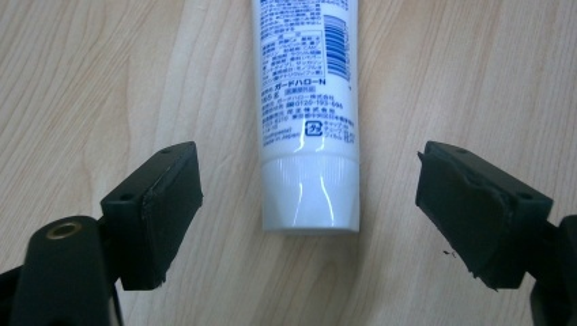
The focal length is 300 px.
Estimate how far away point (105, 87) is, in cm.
15.4
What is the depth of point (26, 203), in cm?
14.3
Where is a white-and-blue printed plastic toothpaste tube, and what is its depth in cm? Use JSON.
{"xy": [305, 29], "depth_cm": 12.6}
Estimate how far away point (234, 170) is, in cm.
14.3
